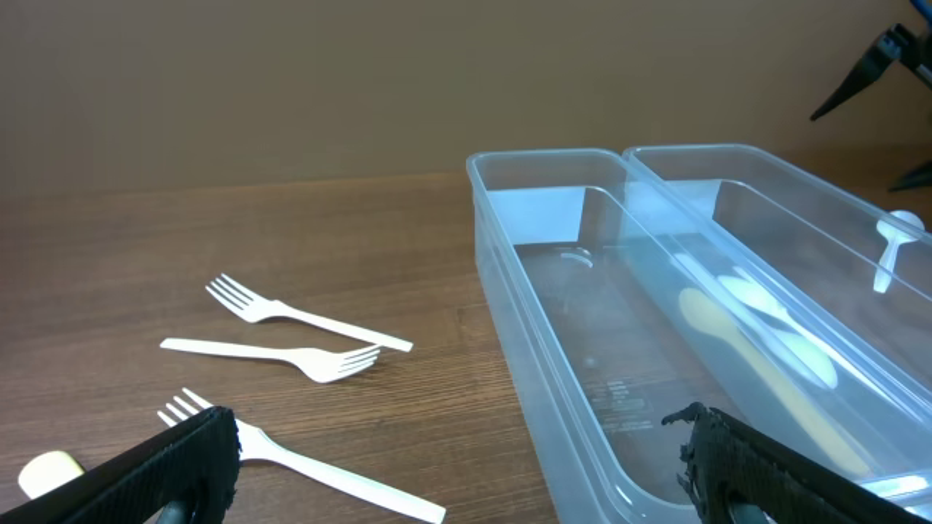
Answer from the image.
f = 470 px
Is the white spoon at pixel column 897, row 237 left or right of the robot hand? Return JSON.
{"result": "right"}
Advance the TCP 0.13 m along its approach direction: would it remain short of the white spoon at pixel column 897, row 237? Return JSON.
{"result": true}
